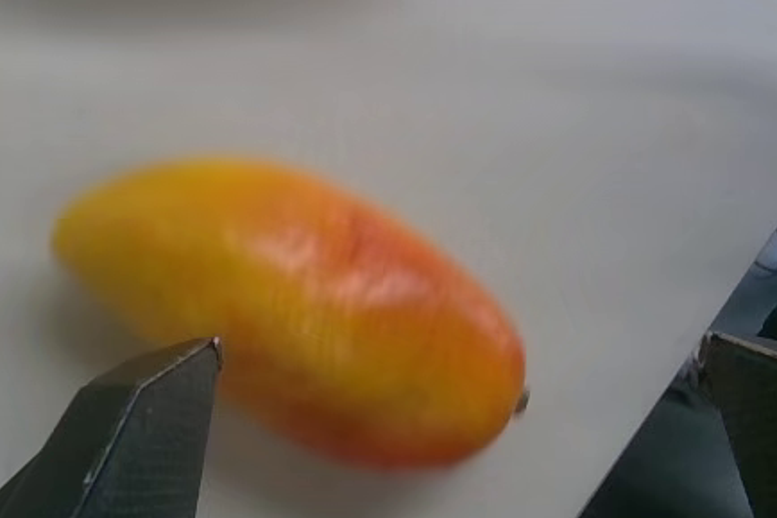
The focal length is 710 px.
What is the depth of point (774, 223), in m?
0.30
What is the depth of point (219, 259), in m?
0.15
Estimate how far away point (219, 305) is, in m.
0.15
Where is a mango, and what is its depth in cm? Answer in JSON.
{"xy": [294, 312], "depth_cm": 14.6}
